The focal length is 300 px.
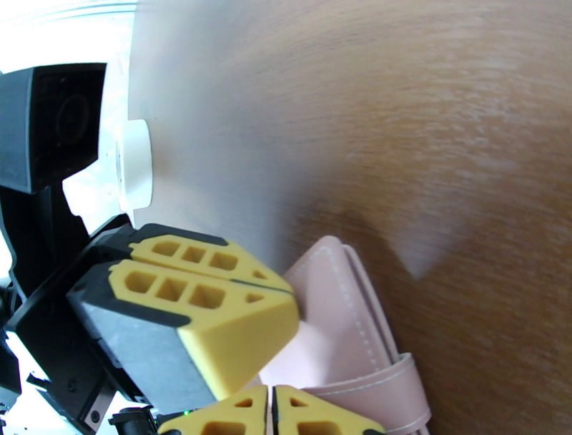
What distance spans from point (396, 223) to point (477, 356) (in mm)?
45

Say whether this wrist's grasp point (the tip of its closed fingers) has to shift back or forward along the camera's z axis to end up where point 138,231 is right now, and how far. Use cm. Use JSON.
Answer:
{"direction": "forward", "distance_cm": 2.4}

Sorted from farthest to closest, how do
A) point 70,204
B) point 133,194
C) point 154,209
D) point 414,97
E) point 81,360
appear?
point 70,204 → point 154,209 → point 133,194 → point 81,360 → point 414,97

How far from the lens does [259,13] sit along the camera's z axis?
4.23 inches

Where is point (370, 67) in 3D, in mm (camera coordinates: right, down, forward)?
(26, -49, 73)

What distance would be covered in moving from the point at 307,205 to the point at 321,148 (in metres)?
0.022

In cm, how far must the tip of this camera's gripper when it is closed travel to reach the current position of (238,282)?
3.9

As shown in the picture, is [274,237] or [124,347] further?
[274,237]

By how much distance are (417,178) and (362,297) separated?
37mm

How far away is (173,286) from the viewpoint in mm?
89

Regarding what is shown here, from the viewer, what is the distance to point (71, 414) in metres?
0.074

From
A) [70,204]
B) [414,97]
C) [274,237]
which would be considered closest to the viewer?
[414,97]

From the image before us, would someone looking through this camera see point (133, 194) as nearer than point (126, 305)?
No

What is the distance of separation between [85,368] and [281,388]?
76 millimetres

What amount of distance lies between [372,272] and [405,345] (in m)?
0.026

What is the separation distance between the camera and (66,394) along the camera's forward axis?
0.245 feet

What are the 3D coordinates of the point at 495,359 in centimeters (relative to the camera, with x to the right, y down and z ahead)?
(5.6, 3.2, 5.7)

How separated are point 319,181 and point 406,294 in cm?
4.7

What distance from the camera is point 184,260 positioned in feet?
0.338

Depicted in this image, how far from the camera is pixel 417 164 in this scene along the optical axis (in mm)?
70

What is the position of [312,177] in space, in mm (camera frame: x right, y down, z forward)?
(11, -21, 105)

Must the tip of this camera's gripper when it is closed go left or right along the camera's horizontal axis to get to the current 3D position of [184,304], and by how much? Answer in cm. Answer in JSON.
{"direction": "left", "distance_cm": 3.0}

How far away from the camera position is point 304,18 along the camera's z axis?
0.088 m

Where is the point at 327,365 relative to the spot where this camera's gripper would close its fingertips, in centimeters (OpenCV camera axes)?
(1.3, -0.7, 0.4)

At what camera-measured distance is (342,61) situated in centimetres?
8.1

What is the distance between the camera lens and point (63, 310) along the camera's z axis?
0.083 metres
